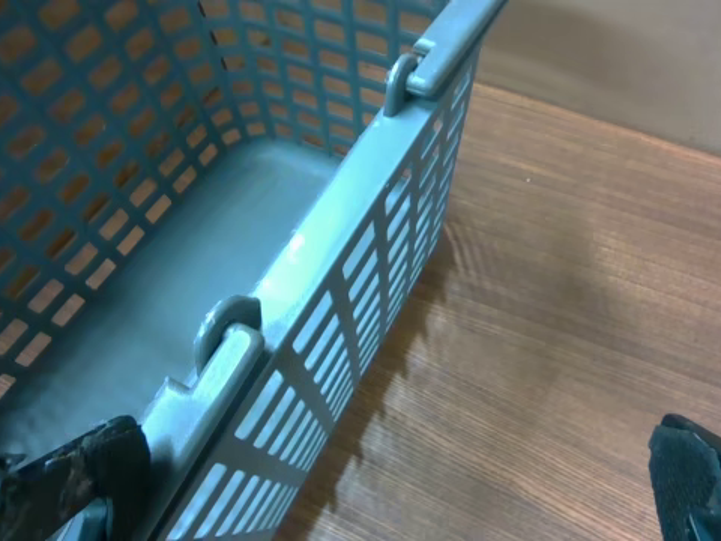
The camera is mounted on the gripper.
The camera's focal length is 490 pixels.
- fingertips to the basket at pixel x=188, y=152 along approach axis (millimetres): 373
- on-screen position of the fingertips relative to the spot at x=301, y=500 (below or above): above
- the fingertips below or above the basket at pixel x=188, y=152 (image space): below
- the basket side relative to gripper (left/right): left
